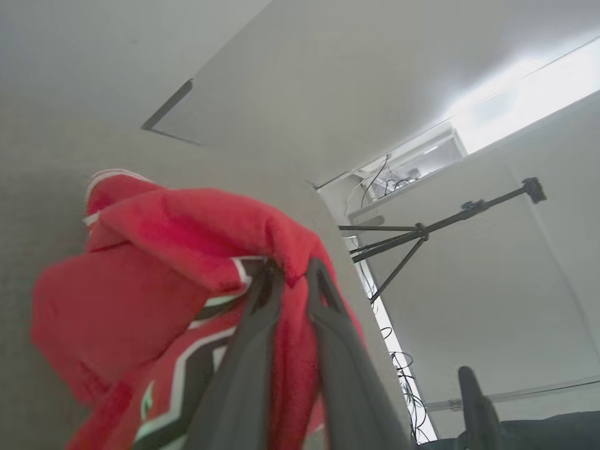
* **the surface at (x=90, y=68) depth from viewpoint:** 0.393 meters
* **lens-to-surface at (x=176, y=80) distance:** 0.472 meters
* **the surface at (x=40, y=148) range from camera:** 0.183 meters
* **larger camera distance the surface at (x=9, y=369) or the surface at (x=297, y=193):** the surface at (x=297, y=193)
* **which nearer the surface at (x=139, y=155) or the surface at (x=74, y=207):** the surface at (x=74, y=207)
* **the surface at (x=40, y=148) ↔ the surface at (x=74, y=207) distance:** 0.044 meters
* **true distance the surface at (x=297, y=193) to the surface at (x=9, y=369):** 0.378 meters
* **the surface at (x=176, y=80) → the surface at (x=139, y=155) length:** 0.289 meters
